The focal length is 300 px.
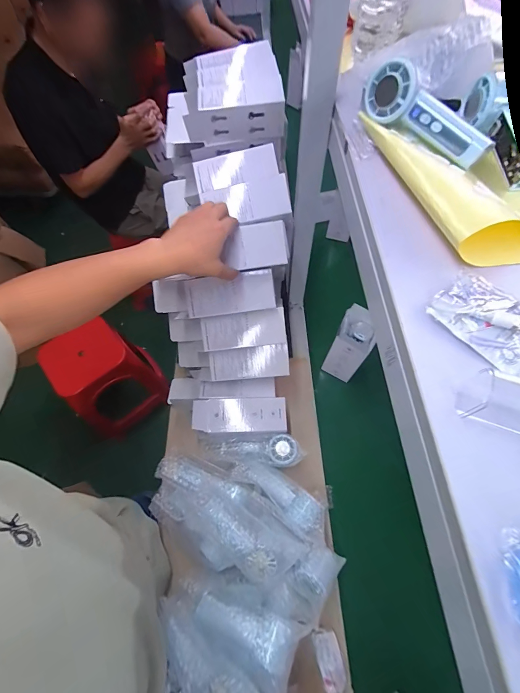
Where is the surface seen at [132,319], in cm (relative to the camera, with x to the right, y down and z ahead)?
(-77.3, -16.1, 181.2)

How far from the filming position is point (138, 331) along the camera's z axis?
5.995ft

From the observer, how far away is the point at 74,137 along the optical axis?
1267 mm

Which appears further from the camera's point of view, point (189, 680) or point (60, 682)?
point (189, 680)

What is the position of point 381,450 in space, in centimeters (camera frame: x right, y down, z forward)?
(28.0, 23.9, 68.8)

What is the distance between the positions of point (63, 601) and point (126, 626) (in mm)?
110

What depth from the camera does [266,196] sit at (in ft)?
1.820

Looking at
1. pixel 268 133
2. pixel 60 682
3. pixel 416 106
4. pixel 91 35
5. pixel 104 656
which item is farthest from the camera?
pixel 91 35

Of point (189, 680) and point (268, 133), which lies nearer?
point (189, 680)

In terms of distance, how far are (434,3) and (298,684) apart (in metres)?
1.033

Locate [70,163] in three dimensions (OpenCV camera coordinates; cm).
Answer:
(-85.8, -83.0, 135.5)

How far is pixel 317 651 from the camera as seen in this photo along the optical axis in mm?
494

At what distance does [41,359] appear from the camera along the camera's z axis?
115.4 cm

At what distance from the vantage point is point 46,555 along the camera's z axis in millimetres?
235

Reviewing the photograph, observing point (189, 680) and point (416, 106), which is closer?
point (416, 106)

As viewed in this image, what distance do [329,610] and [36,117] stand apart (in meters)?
1.777

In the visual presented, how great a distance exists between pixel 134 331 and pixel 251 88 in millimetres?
1515

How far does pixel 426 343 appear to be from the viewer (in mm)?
246

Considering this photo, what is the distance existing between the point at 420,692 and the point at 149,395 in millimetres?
1251

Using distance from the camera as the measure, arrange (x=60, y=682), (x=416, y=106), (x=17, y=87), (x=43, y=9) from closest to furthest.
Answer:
(x=60, y=682), (x=416, y=106), (x=43, y=9), (x=17, y=87)

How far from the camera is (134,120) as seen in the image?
3.428 feet

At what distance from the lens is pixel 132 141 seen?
1094 millimetres

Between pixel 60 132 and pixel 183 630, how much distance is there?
65.98 inches
